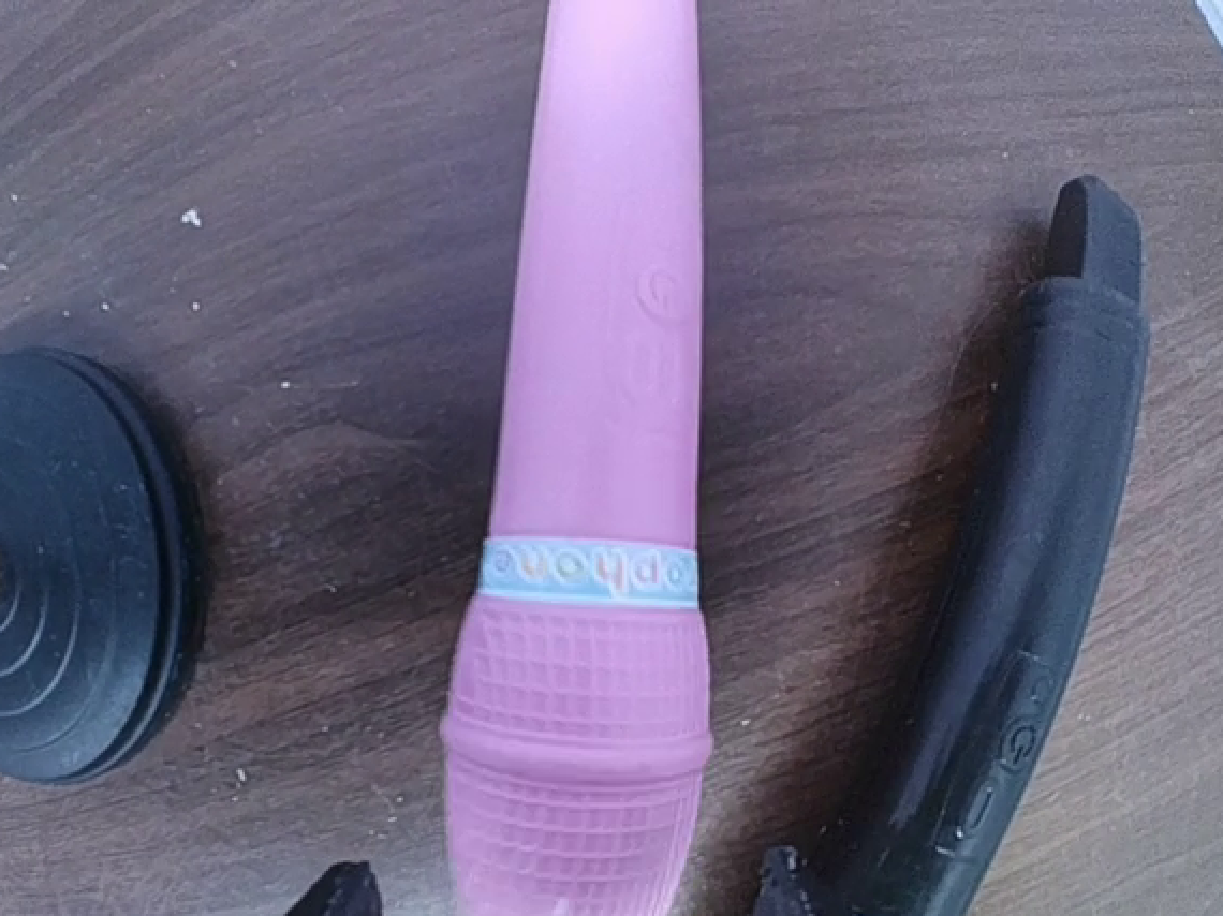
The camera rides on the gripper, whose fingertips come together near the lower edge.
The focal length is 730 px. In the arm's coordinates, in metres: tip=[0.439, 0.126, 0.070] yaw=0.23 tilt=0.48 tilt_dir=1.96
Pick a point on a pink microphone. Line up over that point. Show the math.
Pink microphone: pixel (578, 708)
Spot straight below the gripper: (572, 865)
Offset right in the image ≈ 0.002 m
Offset up in the image ≈ 0.025 m
Image right, in the arm's axes = (cos(yaw), sin(yaw)) = (cos(0.23), sin(0.23)) = (0.974, 0.228)
Image up, in the arm's axes = (-sin(yaw), cos(yaw)) = (-0.228, 0.974)
Move = offset right · image right + offset up · image up = 0.002 · (0.974, 0.228) + 0.025 · (-0.228, 0.974) = (-0.004, 0.025) m
Target = tip + move = (0.439, 0.126) + (-0.004, 0.025) = (0.435, 0.151) m
Length of the move = √((-0.004)² + 0.025²) = 0.025 m
Lined up already (within 0.02 m)? 0.025 ≥ 0.02, so no
